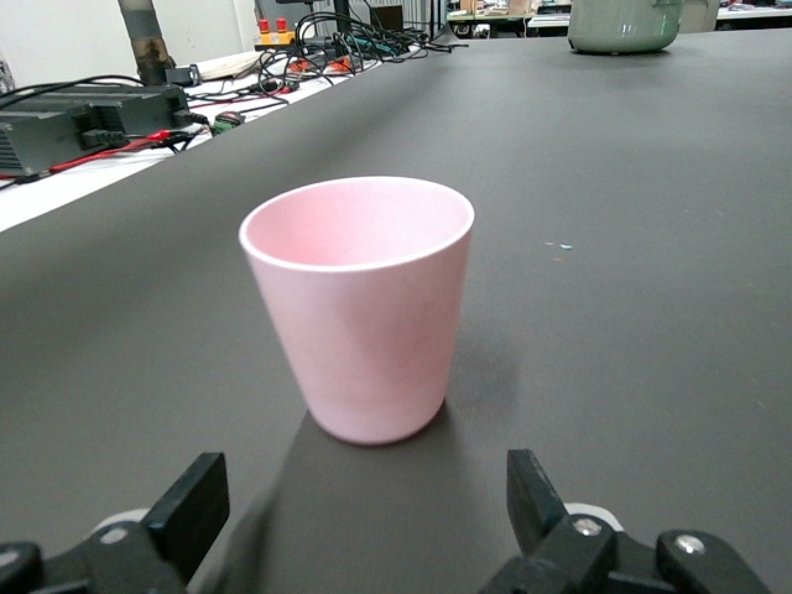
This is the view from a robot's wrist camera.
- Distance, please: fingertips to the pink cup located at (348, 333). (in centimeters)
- 5.8 cm
